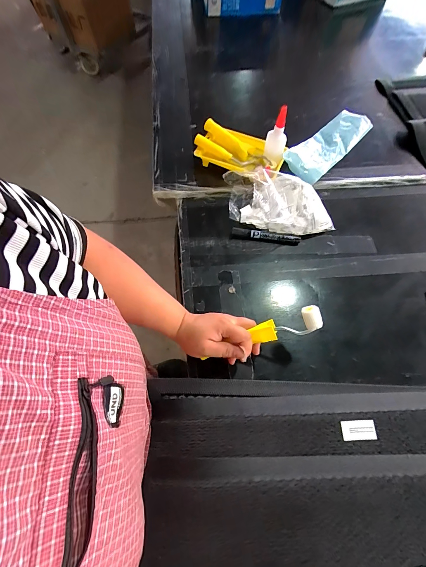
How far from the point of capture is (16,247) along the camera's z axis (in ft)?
0.658

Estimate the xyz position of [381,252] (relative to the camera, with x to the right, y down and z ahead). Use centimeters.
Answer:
(35.0, -6.4, 55.9)

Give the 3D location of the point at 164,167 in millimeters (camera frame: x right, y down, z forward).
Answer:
(-115, -275, 635)

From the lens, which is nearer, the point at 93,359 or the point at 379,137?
the point at 93,359

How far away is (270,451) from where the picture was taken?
1.256 ft

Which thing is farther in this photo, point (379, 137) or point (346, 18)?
point (346, 18)

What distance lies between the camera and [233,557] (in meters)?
0.329

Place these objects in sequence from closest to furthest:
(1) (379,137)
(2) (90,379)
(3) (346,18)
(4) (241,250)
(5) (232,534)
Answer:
(2) (90,379) → (5) (232,534) → (4) (241,250) → (1) (379,137) → (3) (346,18)

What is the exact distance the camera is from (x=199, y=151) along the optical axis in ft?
2.038

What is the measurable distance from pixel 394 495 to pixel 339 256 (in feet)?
1.283

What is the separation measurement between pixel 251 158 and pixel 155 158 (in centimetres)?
22.7

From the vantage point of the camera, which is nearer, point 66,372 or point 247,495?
point 66,372

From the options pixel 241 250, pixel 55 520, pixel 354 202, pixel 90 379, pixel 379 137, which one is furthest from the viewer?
pixel 379 137

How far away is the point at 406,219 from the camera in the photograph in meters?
0.598

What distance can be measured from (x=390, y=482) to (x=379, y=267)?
36.4cm

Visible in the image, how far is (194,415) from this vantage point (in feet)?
1.318

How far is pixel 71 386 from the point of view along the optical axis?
20.5 centimetres

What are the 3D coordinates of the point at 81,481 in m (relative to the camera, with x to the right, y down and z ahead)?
(-0.099, 0.148, 0.201)

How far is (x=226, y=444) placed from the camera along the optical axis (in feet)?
1.265

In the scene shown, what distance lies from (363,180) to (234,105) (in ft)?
1.483

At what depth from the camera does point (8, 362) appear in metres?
0.172

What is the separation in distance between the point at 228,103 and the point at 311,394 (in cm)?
81.7

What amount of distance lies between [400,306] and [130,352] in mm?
500
